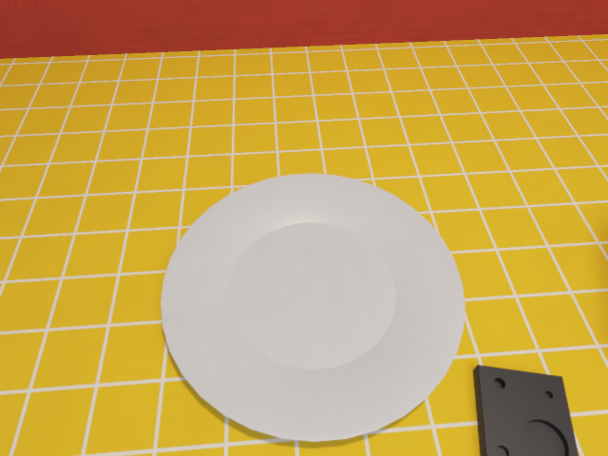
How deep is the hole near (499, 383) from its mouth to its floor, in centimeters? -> 0.7
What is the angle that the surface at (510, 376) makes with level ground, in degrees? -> 0
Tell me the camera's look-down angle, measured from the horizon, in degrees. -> 52
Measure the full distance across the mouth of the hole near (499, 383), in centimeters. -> 0.7
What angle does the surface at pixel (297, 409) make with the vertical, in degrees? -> 80
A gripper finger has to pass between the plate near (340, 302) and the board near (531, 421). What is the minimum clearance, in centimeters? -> 1.6
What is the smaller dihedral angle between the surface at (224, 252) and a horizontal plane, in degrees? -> 20
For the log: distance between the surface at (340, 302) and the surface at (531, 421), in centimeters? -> 14.4
